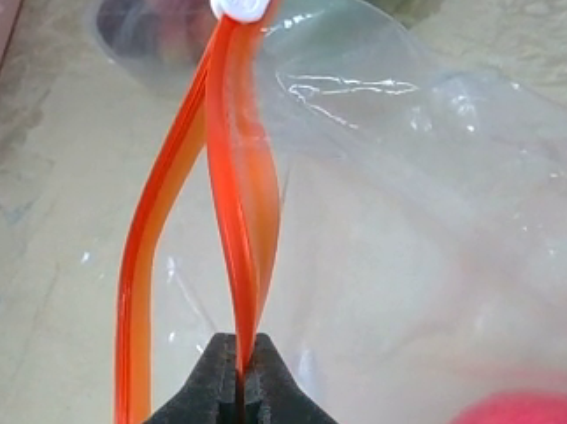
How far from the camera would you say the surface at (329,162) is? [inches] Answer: The z-distance from the camera to the surface at (329,162) is 15 inches.
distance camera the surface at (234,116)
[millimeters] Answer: The distance from the camera to the surface at (234,116) is 155 millimeters.
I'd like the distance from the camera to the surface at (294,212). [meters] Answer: Relative to the camera, the surface at (294,212) sits at a depth of 0.38 meters.
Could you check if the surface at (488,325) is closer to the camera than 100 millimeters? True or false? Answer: False.
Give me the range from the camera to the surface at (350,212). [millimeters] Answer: The surface at (350,212) has a depth from the camera of 372 millimeters.
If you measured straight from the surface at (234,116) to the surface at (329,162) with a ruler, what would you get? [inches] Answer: The direct distance between the surface at (234,116) and the surface at (329,162) works out to 9 inches.
